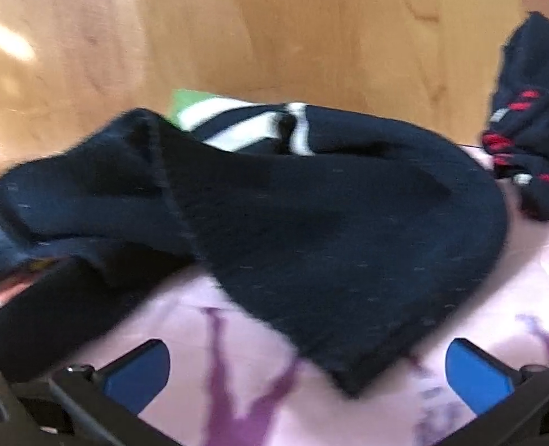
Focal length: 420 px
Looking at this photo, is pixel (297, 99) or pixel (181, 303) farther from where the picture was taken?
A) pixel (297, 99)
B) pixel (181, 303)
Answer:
A)
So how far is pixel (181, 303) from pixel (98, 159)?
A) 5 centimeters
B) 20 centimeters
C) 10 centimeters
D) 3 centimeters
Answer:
C)
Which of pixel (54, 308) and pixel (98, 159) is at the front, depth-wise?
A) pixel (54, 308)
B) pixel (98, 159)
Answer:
A)
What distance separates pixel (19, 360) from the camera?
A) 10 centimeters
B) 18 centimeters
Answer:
B)
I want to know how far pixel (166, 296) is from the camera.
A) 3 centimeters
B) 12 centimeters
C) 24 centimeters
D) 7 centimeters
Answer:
C)
